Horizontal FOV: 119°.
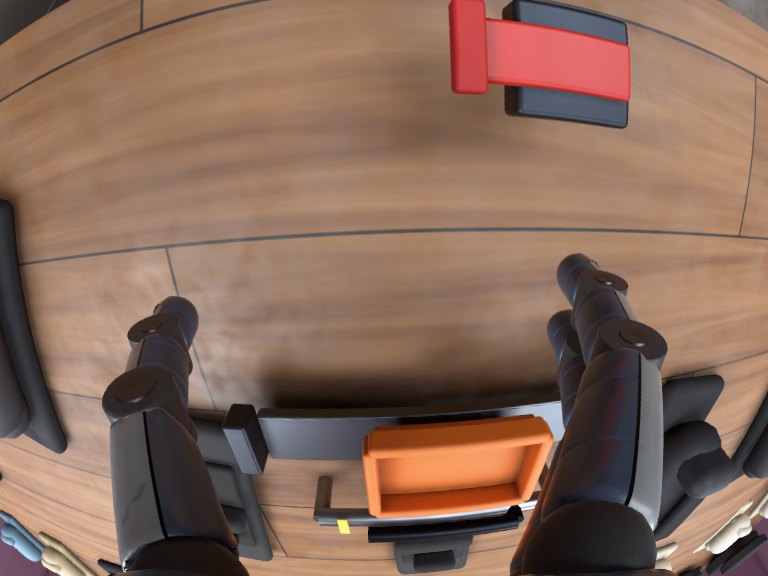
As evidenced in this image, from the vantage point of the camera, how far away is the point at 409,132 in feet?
0.615

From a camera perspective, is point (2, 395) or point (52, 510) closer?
point (2, 395)

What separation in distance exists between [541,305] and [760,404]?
46.6 cm

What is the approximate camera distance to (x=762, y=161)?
18.3 cm

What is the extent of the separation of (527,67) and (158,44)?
0.200 metres

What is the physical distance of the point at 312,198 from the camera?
7.94 inches

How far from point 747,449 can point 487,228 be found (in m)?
0.576

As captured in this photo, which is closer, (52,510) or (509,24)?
(509,24)

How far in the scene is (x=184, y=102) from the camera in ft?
0.571

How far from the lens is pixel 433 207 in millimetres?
205

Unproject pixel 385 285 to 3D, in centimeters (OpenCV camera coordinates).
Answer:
(0.1, -0.2, 22.5)

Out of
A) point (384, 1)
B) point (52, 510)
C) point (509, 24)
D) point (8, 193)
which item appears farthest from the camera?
point (52, 510)

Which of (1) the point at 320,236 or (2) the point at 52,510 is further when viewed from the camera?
(2) the point at 52,510

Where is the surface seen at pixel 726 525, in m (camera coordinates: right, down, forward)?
(0.920, 0.638, 0.538)

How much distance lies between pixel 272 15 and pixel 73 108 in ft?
0.493

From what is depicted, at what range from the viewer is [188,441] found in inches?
2.60

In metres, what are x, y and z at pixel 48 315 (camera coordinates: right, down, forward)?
(-0.294, 0.024, 0.231)

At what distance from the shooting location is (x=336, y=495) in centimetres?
31.8

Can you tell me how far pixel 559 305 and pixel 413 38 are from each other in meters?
0.190

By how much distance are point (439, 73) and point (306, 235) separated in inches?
4.65

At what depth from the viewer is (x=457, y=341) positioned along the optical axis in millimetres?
244

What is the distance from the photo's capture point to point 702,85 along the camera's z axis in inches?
6.47

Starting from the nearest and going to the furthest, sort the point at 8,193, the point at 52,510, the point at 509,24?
the point at 509,24, the point at 8,193, the point at 52,510
